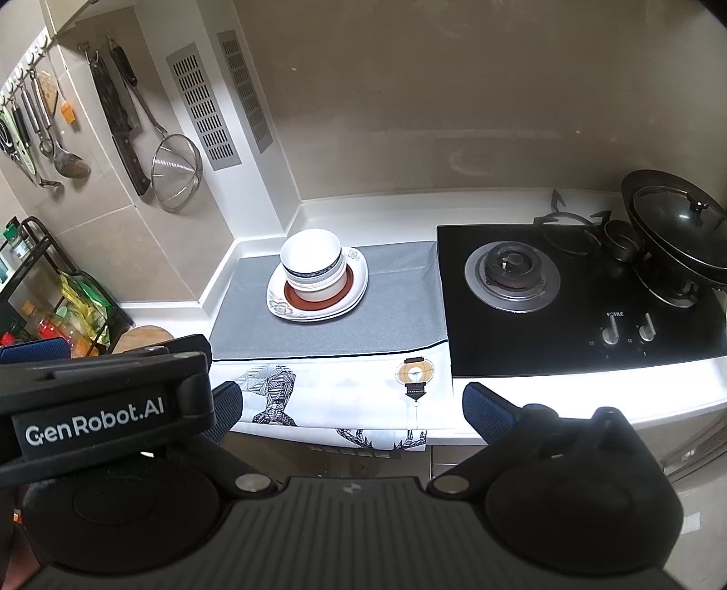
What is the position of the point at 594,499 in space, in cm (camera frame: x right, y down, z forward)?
(4.5, 3.7, 4.2)

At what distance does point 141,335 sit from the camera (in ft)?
2.36

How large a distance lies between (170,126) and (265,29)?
29.5cm

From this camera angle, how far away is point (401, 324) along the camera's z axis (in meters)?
0.64

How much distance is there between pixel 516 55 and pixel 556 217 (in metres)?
0.44

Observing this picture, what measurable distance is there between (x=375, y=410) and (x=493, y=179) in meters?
0.66

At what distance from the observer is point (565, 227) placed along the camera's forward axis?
722mm

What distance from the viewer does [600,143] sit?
2.081 feet

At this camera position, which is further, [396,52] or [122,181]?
[396,52]

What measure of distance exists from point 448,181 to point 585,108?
437 millimetres

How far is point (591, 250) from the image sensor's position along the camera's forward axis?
65.3 centimetres

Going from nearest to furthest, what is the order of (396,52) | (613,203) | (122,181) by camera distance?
1. (122,181)
2. (396,52)
3. (613,203)

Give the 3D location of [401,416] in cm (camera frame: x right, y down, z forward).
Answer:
(7.9, 18.6, 52.1)

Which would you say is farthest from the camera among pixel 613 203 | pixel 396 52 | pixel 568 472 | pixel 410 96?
pixel 613 203

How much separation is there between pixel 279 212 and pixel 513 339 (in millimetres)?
599

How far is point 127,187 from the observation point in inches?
17.60

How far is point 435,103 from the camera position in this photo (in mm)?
651

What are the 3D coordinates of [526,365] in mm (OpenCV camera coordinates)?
(308, 112, 531)

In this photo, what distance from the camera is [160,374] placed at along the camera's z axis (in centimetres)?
6.6

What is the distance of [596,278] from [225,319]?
0.85 meters

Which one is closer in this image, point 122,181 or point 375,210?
point 122,181

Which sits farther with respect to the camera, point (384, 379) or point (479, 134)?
point (479, 134)

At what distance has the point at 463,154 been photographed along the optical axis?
0.75m
